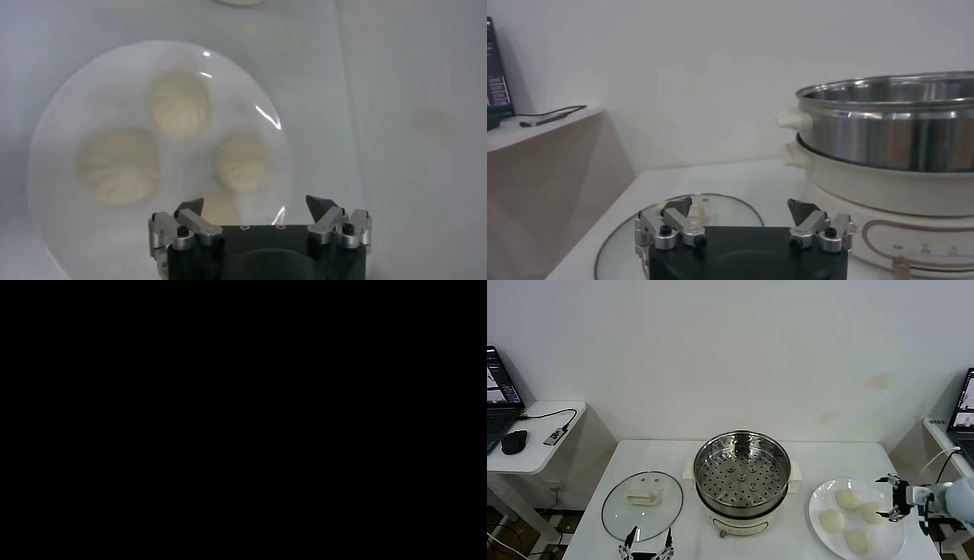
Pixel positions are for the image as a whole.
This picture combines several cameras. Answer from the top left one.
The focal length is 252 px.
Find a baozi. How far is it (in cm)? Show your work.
Location: (241, 161)
Edge pixels: (241, 133), (241, 193)
Span in the image = 193 − 133 = 60 px
Real span ≈ 8.6 cm
Depth = focal length × real span / span in the image = 252 × 8.6 / 60 = 36.1 cm
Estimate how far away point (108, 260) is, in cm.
25.8
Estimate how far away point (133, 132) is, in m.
0.287
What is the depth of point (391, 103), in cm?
48.2
